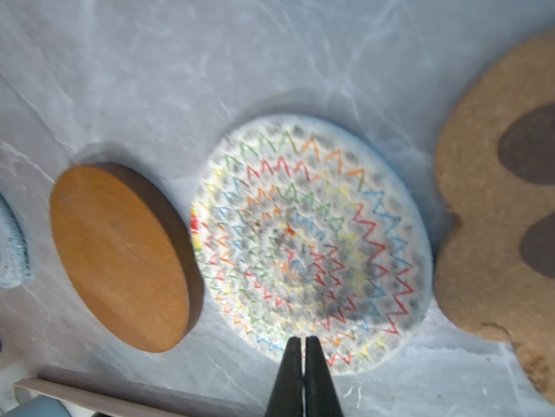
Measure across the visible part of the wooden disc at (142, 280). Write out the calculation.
Actual span ≈ 10.2 cm
Edges: (82, 165), (175, 344)
Span in pixels = √((175 − 82)² + (344 − 165)²) = 202 px
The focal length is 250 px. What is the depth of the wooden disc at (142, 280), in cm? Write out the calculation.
Distance from the camera = focal length × actual span ÷ span in pixels = 250 × 10.2 ÷ 202 = 12.6 cm
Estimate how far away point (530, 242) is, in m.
0.071
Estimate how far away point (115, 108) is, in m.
0.125
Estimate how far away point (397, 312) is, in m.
0.091
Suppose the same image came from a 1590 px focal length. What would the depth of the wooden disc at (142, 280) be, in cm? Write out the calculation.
Distance from the camera = focal length × actual span ÷ span in pixels = 1590 × 10.2 ÷ 202 = 80.3 cm
